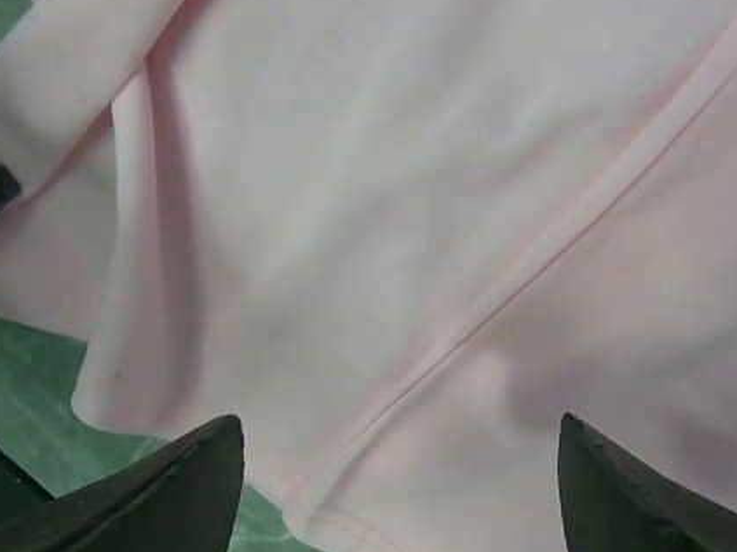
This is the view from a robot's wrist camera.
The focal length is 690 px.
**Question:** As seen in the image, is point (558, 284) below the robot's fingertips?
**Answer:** no

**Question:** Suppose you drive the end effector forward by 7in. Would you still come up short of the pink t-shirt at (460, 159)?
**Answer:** no

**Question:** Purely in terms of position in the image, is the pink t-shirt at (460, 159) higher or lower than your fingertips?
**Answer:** higher

